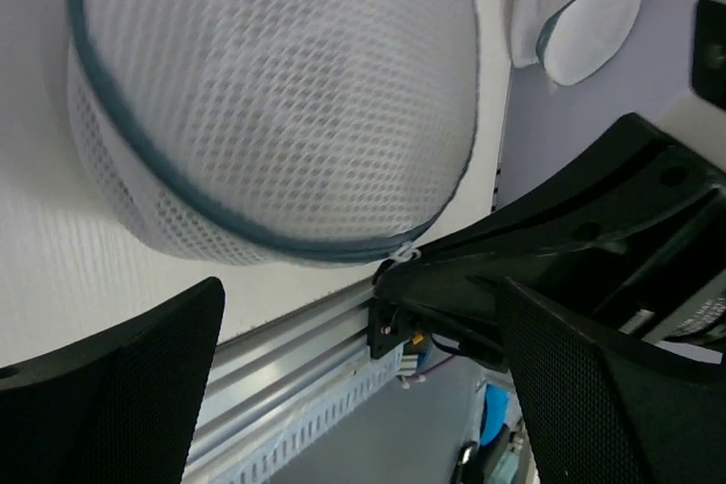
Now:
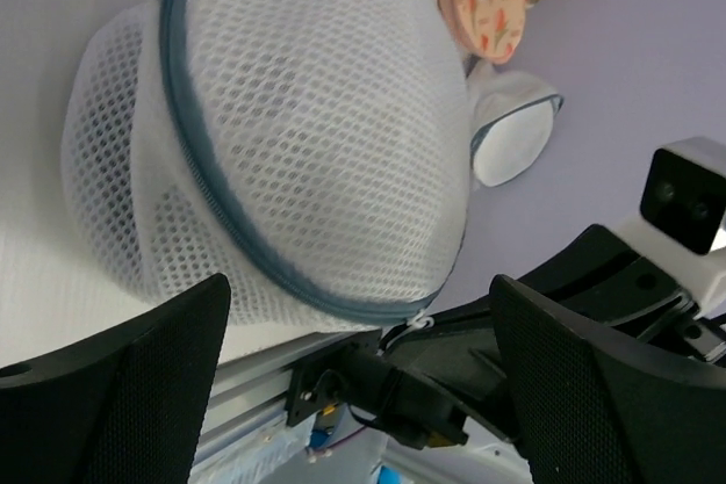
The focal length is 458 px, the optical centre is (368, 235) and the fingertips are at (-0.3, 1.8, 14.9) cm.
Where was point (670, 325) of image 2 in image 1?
[711, 225]
